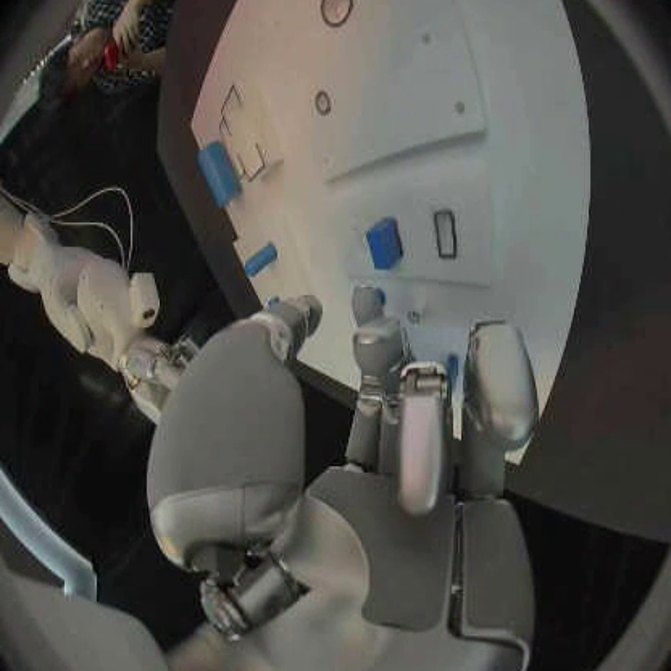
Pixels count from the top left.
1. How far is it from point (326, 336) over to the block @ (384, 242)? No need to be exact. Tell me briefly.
Straight line: 18 cm.
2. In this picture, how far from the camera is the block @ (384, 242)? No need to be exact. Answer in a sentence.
I'd say 13 cm.
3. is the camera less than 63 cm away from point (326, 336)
yes
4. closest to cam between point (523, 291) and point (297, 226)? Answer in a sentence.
Point (523, 291) is closer to the camera.
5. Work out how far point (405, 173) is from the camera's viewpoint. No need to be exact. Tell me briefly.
About 11 cm from the camera.
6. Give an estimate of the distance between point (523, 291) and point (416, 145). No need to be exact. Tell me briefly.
About 9 cm.
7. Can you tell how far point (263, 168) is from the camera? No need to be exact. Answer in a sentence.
It's 17 cm away.
